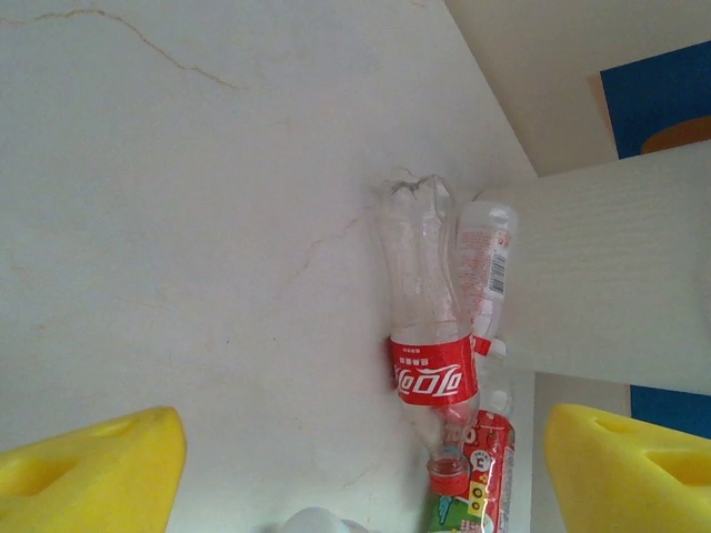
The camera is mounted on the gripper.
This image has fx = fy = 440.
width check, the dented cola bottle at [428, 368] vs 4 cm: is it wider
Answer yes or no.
yes

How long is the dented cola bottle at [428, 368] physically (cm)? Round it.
24

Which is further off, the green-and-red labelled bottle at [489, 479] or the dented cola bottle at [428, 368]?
green-and-red labelled bottle

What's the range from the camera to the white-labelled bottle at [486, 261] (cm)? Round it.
40

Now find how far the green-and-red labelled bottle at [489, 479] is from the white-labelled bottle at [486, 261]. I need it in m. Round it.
0.18

